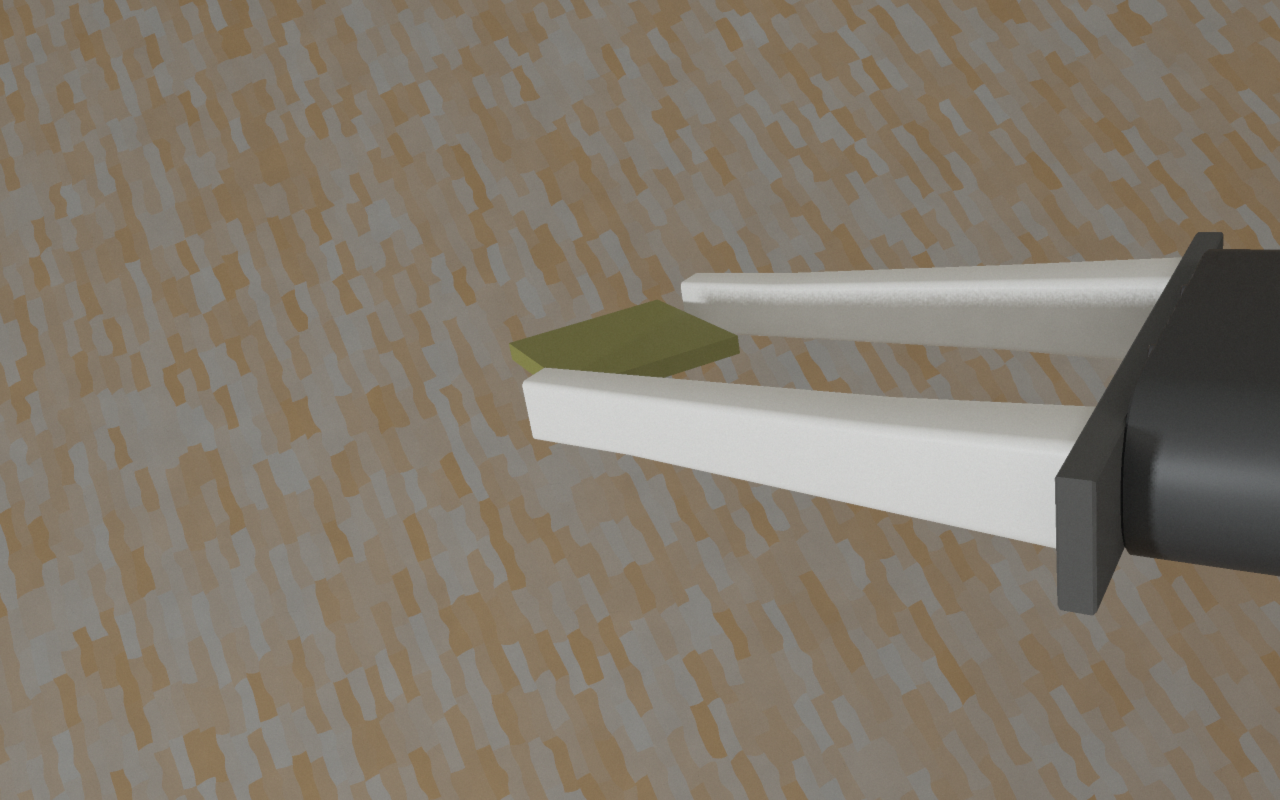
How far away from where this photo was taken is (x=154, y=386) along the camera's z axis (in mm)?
1493

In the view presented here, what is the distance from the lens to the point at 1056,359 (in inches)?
54.31

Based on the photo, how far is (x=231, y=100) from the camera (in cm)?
165.4

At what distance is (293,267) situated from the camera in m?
1.539

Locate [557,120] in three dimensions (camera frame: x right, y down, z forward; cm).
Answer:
(-11.5, -38.9, 158.3)

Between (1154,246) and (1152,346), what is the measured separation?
134.7 centimetres

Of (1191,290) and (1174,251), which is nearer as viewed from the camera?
(1191,290)

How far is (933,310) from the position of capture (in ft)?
0.920

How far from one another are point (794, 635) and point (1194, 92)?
0.894m

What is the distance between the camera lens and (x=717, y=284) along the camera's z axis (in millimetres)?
310

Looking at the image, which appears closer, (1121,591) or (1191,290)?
(1191,290)

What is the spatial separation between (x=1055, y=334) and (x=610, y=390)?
0.350ft

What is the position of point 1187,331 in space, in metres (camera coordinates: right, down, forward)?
(0.098, -0.012, 0.204)

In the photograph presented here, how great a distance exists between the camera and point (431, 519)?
1.386 m

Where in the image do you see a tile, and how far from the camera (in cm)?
(629, 343), 29.0 cm

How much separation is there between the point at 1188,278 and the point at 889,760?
3.554 feet

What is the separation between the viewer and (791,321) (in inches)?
11.86

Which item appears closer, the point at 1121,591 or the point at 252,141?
the point at 1121,591
